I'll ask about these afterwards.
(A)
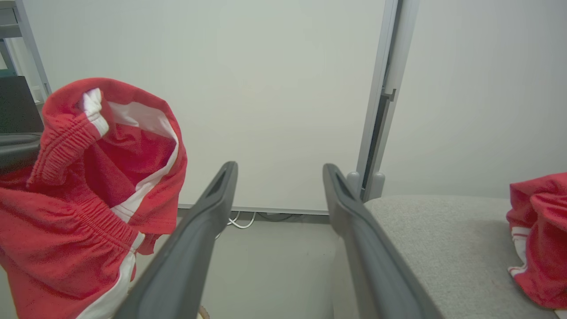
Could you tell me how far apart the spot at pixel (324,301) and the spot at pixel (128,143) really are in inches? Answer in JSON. {"value_in": 23.9}
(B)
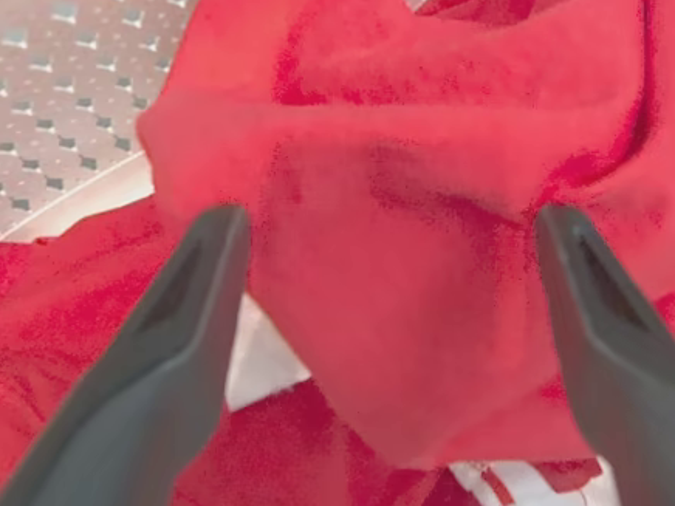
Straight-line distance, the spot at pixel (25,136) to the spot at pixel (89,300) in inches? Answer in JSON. {"value_in": 2.3}
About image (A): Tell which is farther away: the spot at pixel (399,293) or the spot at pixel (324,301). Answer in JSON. {"value": "spot at pixel (324,301)"}
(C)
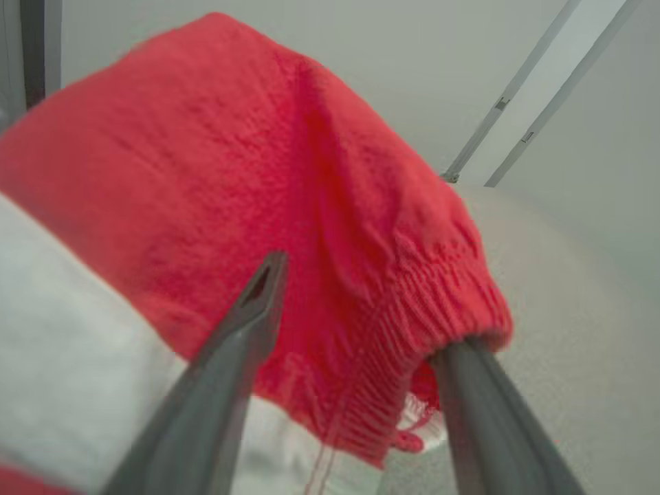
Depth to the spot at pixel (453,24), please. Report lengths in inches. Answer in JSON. {"value_in": 29.4}
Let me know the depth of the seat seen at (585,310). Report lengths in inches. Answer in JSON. {"value_in": 16.9}
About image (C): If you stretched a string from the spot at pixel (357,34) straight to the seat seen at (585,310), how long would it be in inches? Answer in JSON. {"value_in": 24.6}
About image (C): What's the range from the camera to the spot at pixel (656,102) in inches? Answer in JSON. {"value_in": 25.6}
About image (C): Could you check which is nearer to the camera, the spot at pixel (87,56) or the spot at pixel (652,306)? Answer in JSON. {"value": "spot at pixel (87,56)"}
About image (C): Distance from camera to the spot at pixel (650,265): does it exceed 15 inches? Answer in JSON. {"value": true}
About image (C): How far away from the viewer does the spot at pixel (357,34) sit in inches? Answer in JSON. {"value_in": 25.6}
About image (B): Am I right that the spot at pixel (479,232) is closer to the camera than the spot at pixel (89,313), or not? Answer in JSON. {"value": true}
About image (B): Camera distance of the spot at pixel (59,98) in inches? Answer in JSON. {"value_in": 8.6}
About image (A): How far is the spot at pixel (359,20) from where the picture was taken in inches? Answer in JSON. {"value_in": 20.6}
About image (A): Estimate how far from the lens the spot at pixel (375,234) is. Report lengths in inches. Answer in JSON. {"value_in": 2.7}
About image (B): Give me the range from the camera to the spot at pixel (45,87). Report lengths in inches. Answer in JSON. {"value_in": 8.3}
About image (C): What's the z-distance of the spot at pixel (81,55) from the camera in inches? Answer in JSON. {"value_in": 18.1}
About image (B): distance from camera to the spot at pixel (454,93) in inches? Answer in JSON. {"value_in": 5.1}
